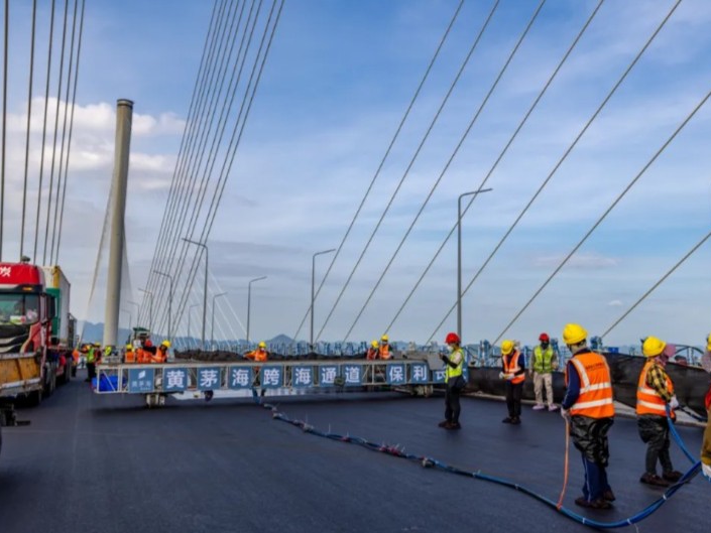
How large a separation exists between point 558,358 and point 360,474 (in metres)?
12.4

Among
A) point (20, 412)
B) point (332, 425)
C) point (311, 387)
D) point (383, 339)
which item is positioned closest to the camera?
point (332, 425)

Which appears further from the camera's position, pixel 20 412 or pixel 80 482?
pixel 20 412

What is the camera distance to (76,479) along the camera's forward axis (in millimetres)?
8678

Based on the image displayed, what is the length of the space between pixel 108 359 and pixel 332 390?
35.5ft

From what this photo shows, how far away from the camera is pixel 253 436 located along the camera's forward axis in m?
12.6

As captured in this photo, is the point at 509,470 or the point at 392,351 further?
the point at 392,351

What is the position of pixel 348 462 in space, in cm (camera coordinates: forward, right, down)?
(993, -10, 277)

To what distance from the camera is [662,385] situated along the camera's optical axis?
855 centimetres

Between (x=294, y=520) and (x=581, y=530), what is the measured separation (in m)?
2.66

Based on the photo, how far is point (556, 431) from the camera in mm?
13560

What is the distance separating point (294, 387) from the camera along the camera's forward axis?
20.7 metres

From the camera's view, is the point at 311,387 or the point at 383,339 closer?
the point at 311,387

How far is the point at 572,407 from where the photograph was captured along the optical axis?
7554 millimetres

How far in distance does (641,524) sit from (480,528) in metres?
1.59

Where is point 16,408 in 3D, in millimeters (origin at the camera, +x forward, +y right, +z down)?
(18954, -9072, 3810)

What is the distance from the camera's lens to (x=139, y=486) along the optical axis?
821 cm

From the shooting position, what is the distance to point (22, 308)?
19.0 meters

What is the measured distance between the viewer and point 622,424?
14920 mm

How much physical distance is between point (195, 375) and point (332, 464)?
10.3 meters

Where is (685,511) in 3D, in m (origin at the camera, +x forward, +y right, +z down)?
(7.24, 3.40, 2.53)

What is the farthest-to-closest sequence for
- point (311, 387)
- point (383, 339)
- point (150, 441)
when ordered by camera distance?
point (383, 339)
point (311, 387)
point (150, 441)

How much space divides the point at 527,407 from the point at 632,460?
8.19 metres
